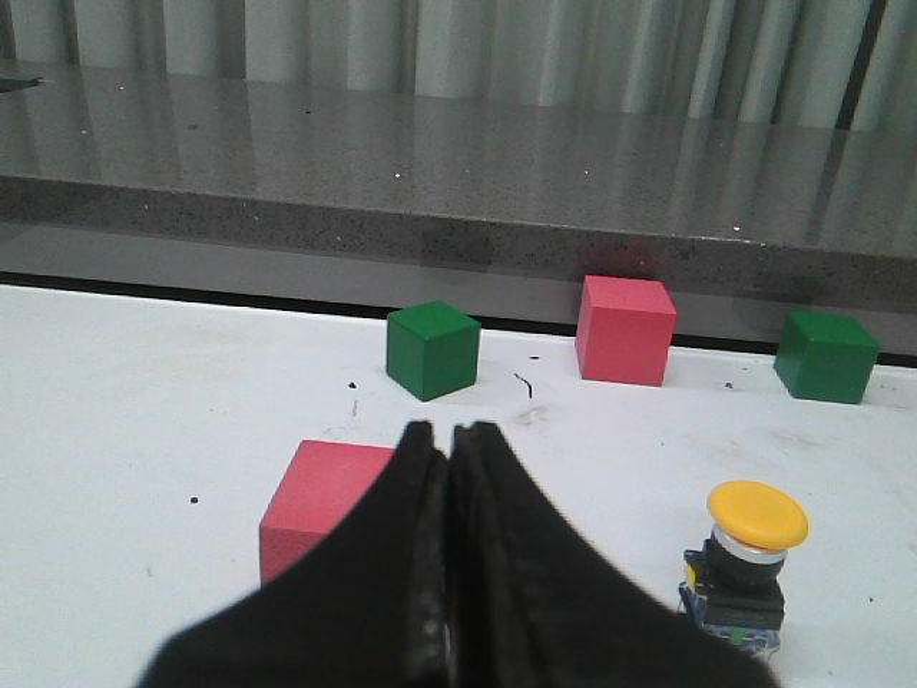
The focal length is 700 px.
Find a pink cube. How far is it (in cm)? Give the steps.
Position in the image: (625, 328)
Edge pixels: (620, 382), (631, 279)
Size in the image = √((631 - 620)² + (382 - 279)²) = 104 px
Actual size ≈ 8.1 cm
Depth = focal length × actual size / size in the image = 700 × 8.1 / 104 = 54.5 cm
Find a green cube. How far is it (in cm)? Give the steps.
Position in the image: (434, 340)
Edge pixels: (434, 301), (434, 397)
Size in the image = 397 - 301 = 96 px
Actual size ≈ 7.0 cm
Depth = focal length × actual size / size in the image = 700 × 7.0 / 96 = 51.0 cm
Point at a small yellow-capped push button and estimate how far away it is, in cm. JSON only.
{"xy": [760, 515], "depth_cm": 28.8}
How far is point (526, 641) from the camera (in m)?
0.062
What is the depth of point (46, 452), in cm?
41.0
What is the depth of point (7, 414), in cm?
44.1
